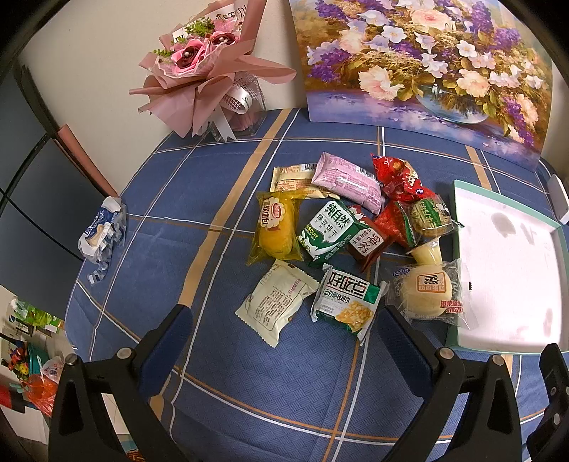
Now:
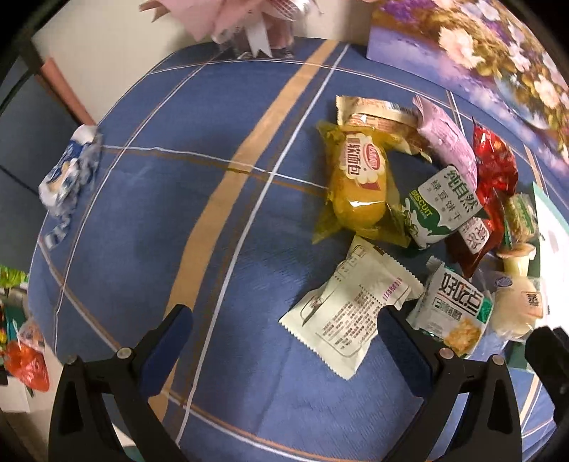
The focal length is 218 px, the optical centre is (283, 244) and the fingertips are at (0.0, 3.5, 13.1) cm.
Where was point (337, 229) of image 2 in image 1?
[263, 256]
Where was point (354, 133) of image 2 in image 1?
[268, 198]
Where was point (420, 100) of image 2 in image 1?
[324, 156]
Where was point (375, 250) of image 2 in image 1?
[288, 265]
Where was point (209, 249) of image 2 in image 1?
[198, 279]
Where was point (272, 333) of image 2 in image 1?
[231, 321]
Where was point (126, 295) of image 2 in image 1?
[151, 312]
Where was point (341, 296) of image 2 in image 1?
[263, 293]
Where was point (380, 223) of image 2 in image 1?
[284, 248]
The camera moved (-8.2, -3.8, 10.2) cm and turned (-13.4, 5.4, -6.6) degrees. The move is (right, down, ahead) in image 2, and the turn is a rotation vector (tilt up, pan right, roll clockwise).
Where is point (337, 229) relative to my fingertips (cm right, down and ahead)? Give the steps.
Same point in image 1: (263, 256)
Lens distortion: small
Without the rotation = (263, 256) rotated by (13.4, -5.4, 6.6) degrees = (243, 201)
Disparity in x = 243 - 337 = -94 px
Pixels from centre = 243 - 283 = -40 px
Depth = (focal length * move right - pixels from centre * move ahead) / disparity = (218 * (-8.2) - (-40) * 10.2) / (-94) = (-1787.6 - (-408)) / (-94) = -1379.6 / (-94) = 14.7 cm
Right of the camera = (x - centre x) * depth / focal length = (337 - 283) * 14.7 / 218 = 3.6 cm
Down from the camera = (y - centre y) * depth / focal length = (229 - 244) * 14.7 / 218 = -1.0 cm
Offset = (right, down, depth) - fingertips = (3.6, -1.0, 14.7) - (0.0, 3.5, 13.1) = (3.6, -4.5, 1.6) cm
Between the fingers? no
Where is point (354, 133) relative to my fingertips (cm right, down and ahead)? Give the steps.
Same point in image 1: (268, 198)
Lens distortion: too large to triangulate
Depth ≈ 13.6 cm
Right of the camera ≈ 5.0 cm
Down from the camera ≈ -8.0 cm
Offset = (right, down, depth) - fingertips = (5.0, -8.0, 13.6) - (0.0, 3.5, 13.1) = (5.0, -11.5, 0.5) cm
Between the fingers? no
